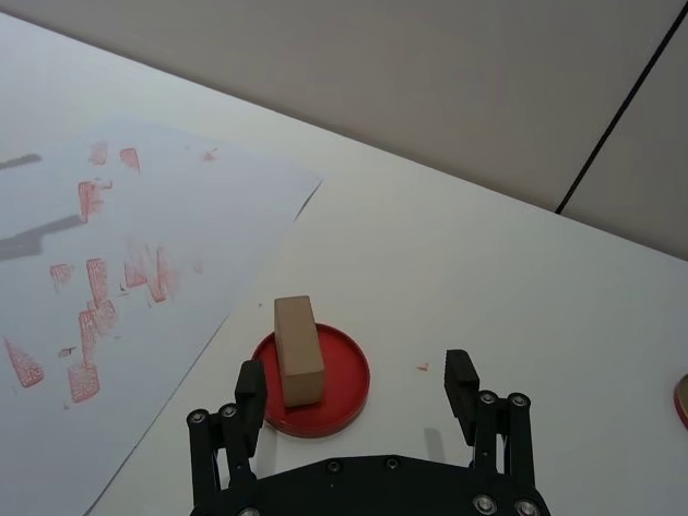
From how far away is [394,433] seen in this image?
0.750ft

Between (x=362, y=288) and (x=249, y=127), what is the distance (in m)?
0.20

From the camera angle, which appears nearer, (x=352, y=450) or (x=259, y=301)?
(x=352, y=450)

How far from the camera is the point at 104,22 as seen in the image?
1.497ft

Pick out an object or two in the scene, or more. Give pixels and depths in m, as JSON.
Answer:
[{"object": "stamp", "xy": [298, 349], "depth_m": 0.205}, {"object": "red dish", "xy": [344, 381], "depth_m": 0.236}]

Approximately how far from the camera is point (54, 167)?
314mm

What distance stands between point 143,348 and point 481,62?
0.34m

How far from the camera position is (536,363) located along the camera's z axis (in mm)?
274

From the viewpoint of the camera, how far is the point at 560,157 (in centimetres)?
38.6

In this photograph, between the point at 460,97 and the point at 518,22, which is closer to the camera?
the point at 518,22

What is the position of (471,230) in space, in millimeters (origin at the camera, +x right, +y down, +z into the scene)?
(104, -22, 349)

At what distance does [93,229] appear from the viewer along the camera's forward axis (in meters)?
0.28

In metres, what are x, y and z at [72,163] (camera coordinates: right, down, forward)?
(-0.204, -0.071, 0.321)

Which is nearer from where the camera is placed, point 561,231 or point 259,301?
point 259,301

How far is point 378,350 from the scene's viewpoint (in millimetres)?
261

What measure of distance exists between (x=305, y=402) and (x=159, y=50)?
1.364ft

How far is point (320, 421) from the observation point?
0.22 meters

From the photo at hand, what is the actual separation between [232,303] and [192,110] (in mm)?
227
